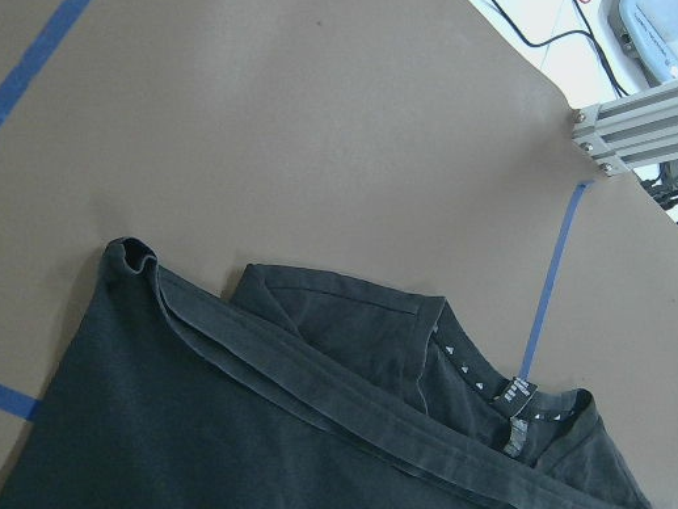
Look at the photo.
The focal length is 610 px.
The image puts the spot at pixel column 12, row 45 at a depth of 29.9 centimeters.
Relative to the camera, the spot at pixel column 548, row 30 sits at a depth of 72.0 centimeters.
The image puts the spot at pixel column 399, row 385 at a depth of 40.5 centimeters.
